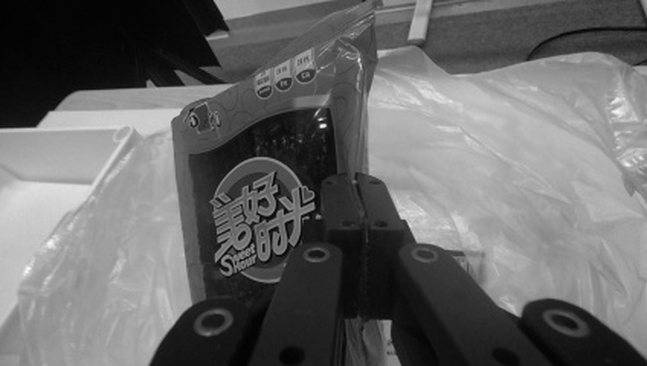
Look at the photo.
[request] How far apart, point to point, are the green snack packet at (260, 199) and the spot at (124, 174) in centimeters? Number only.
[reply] 12.3
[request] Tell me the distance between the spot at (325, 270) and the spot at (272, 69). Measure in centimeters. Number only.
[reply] 8.7
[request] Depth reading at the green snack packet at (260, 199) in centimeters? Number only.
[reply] 13.2
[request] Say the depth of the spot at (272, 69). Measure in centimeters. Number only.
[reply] 12.6
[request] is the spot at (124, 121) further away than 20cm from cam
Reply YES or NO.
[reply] YES
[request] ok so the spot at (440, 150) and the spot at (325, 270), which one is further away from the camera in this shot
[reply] spot at (440, 150)
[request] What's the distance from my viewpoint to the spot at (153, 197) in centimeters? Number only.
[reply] 20.9
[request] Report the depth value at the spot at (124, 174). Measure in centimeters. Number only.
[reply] 20.5
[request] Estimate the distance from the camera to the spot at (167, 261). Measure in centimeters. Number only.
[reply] 20.4
